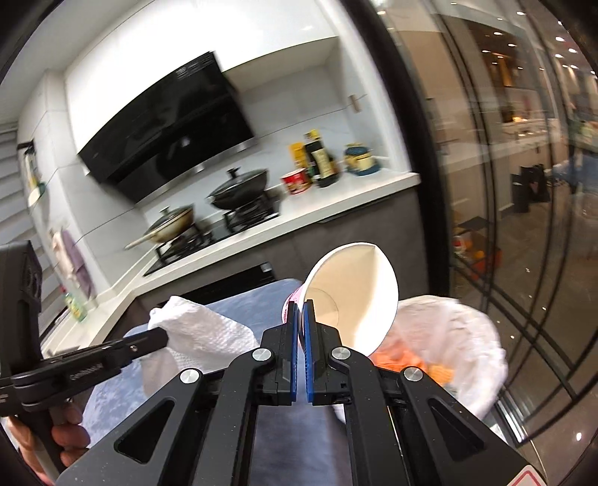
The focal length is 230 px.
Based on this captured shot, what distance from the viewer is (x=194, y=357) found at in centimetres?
18.4

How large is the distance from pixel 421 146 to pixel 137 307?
1.382 m

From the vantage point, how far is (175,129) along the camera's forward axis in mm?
916

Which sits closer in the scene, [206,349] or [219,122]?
[206,349]

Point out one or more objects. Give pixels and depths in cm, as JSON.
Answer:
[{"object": "towel", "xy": [202, 333], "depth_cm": 18.2}, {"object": "pink-patterned paper cup", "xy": [355, 295], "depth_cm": 15.7}]

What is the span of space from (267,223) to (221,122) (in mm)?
664

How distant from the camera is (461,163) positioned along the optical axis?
20.93 inches

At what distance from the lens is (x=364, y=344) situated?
14.3cm

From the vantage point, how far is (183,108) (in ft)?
2.663

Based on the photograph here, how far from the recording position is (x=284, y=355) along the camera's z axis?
8.2 cm

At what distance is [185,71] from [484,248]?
1.300 m

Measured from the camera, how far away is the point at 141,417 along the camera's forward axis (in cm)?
4.2

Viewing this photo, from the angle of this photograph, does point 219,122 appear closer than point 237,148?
Yes

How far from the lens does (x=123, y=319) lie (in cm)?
76.4

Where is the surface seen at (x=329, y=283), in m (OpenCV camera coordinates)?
(0.019, 0.021, 0.152)

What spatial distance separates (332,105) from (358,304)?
1323mm

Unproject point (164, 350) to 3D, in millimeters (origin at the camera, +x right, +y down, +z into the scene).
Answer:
(-123, 89, 171)
